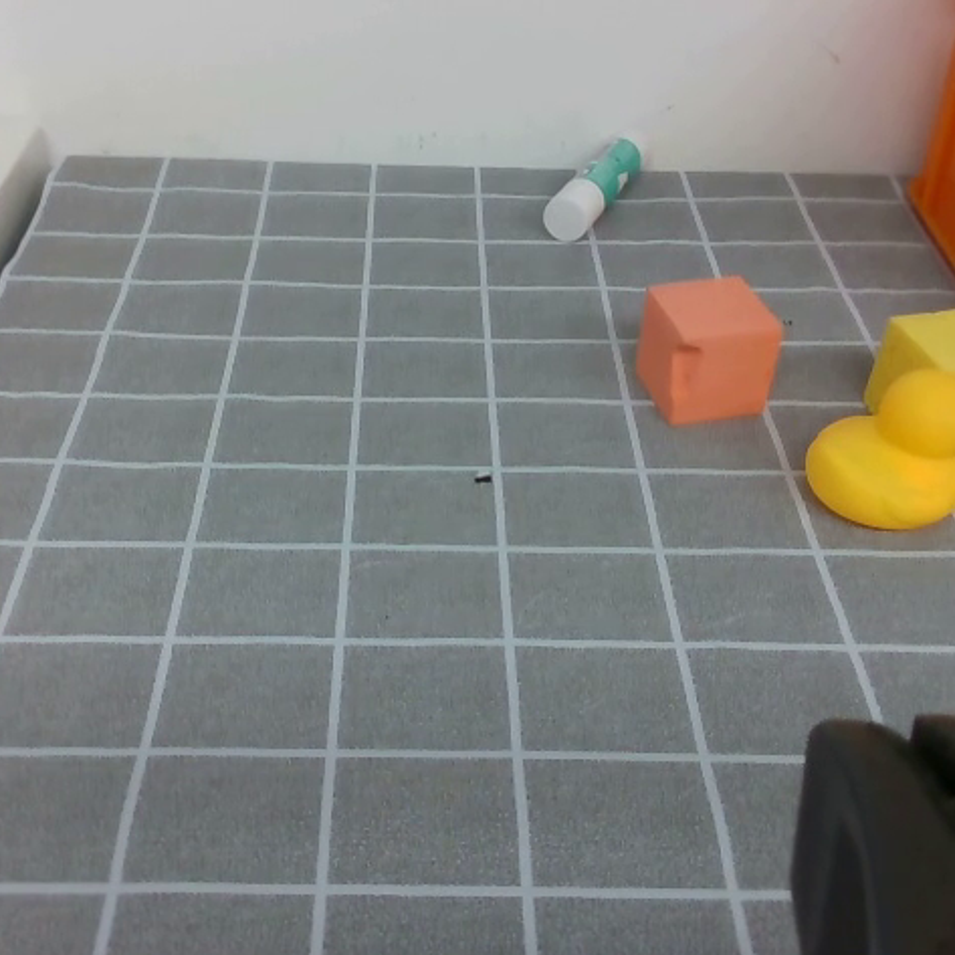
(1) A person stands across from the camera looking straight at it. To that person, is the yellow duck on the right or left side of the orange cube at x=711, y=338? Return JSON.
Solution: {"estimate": "left"}
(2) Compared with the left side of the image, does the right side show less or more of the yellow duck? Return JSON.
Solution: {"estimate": "more"}
